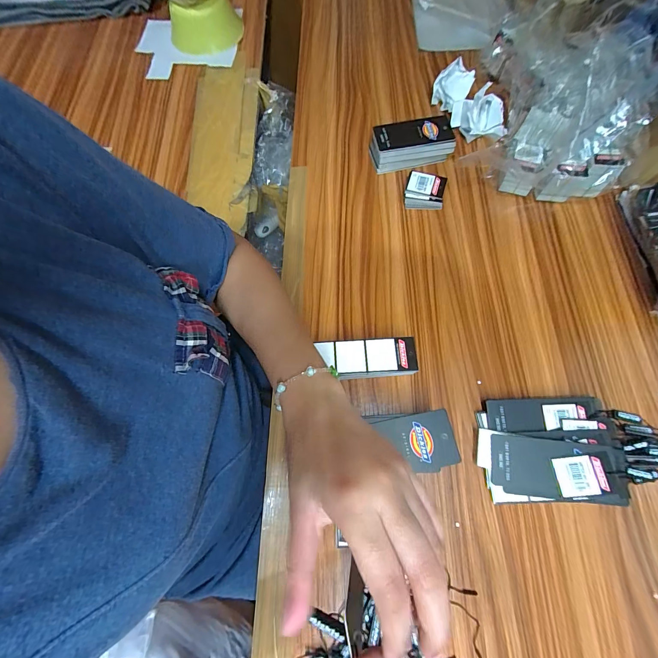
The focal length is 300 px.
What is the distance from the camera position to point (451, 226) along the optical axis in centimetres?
42.6

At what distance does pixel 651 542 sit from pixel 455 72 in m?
0.63

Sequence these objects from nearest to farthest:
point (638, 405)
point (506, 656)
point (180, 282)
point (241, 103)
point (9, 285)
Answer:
point (9, 285) → point (180, 282) → point (506, 656) → point (638, 405) → point (241, 103)

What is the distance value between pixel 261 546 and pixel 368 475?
8.83 inches

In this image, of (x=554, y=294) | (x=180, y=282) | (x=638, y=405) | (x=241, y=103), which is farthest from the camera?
(x=241, y=103)

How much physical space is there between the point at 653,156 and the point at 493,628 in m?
0.56

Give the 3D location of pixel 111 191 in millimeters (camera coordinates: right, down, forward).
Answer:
(-135, -85, 186)

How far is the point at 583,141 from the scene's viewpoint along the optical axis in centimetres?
28.0

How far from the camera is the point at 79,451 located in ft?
0.53

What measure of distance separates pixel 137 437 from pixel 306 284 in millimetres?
254

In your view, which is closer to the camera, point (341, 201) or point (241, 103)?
point (341, 201)

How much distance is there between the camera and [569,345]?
36.5 cm

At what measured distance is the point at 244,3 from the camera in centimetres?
63.6

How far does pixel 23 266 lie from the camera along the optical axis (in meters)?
0.14

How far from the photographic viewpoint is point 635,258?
0.39m

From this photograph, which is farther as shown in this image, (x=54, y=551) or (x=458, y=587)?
(x=458, y=587)

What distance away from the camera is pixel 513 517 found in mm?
301

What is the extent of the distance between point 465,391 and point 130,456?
323 mm

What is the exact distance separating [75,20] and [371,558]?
3.348 feet

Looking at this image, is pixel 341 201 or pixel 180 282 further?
pixel 341 201

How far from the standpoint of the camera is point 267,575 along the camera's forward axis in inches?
11.76

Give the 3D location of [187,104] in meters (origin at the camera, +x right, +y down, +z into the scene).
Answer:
(-0.246, -0.389, 0.523)

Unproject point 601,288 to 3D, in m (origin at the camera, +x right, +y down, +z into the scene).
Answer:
(0.351, -0.052, 0.387)
